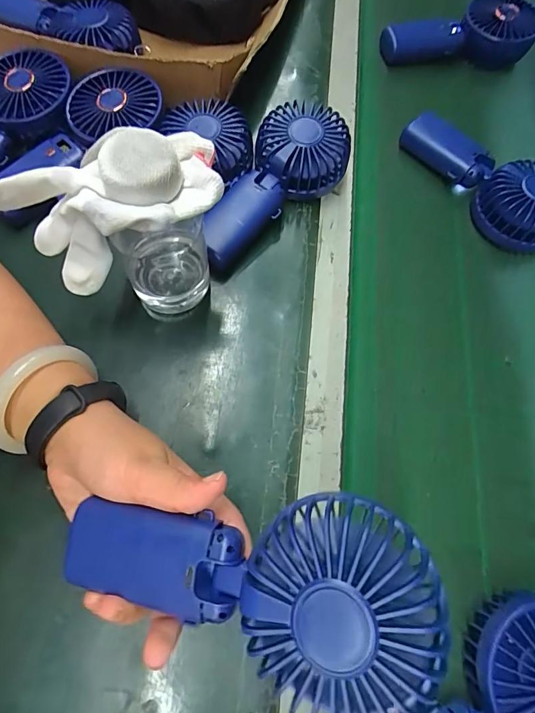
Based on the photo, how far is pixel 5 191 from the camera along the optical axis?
0.697ft

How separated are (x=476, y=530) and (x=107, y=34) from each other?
552 mm

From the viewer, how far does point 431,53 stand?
476 millimetres

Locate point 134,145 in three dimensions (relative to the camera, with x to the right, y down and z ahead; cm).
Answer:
(-7.3, -11.7, 21.2)

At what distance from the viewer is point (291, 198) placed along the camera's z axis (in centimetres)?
38.2

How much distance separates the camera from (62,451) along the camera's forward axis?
240mm

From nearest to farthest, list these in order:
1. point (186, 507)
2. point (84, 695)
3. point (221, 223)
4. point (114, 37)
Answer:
point (186, 507) → point (84, 695) → point (221, 223) → point (114, 37)

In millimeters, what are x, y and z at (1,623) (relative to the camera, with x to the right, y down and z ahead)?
(-169, 166, 265)

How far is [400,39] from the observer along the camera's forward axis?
1.518ft

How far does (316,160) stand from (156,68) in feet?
0.599

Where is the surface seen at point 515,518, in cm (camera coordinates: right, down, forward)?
(18.7, 12.0, 33.1)

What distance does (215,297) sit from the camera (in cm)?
35.0

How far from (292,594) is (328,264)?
10.76 inches

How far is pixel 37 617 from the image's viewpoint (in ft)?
0.882

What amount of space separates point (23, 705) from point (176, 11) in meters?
0.598

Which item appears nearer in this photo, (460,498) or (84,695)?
(84,695)

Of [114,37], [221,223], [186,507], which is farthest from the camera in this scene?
[114,37]

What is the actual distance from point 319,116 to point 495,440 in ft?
1.044

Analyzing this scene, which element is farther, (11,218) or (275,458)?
(11,218)

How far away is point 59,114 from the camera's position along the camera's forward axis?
35.5cm

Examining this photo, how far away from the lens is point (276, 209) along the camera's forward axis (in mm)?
354

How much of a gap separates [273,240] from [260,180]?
0.055 m
